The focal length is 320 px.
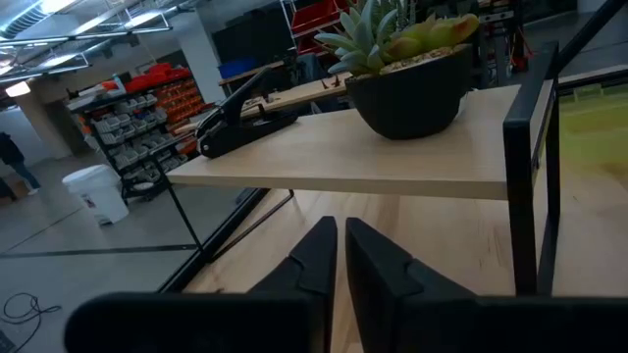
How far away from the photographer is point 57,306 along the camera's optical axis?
2.152 metres

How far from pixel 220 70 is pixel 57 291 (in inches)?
141.58

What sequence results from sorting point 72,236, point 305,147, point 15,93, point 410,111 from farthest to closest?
point 15,93, point 72,236, point 305,147, point 410,111

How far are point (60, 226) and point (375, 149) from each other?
481.1cm

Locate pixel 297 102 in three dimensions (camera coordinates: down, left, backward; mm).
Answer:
(-544, 131, -2238)

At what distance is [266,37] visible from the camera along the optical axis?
4.787 m

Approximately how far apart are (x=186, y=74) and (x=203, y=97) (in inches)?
16.77

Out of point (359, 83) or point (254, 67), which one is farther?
point (254, 67)

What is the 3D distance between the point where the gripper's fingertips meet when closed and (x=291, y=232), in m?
0.368

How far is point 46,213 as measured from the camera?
3.996 m

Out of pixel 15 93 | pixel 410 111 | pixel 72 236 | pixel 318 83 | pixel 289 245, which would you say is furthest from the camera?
pixel 15 93

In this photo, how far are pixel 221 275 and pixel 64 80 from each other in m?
5.197

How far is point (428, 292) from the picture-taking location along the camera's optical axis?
0.193 feet

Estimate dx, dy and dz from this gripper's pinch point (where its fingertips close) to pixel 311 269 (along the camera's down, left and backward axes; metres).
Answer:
(0.000, 0.011, 0.041)

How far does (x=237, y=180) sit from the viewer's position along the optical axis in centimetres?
31.3

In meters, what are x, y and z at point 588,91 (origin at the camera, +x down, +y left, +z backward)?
(-0.160, -0.495, -0.572)

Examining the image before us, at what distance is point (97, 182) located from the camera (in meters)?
3.213

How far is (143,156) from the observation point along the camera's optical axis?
3.910m

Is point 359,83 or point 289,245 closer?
point 359,83

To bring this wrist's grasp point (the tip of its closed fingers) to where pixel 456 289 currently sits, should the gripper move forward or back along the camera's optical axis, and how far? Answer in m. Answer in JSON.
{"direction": "back", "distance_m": 0.049}

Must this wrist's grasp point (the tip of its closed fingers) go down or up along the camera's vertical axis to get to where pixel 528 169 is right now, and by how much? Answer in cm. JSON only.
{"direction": "up", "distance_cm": 2.4}

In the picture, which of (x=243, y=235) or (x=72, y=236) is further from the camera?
(x=72, y=236)

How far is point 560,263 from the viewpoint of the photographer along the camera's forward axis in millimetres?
276

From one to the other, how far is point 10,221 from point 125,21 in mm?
2928

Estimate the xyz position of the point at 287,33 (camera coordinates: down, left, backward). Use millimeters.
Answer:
(-2185, 439, -4739)

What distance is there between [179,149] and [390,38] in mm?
4639

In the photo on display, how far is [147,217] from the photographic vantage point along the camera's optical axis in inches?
127.37
